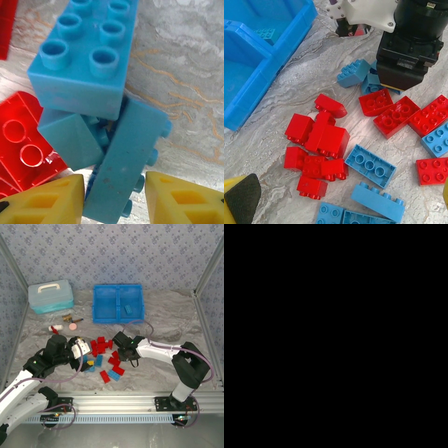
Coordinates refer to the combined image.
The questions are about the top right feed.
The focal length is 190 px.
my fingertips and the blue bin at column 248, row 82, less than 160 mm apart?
No.
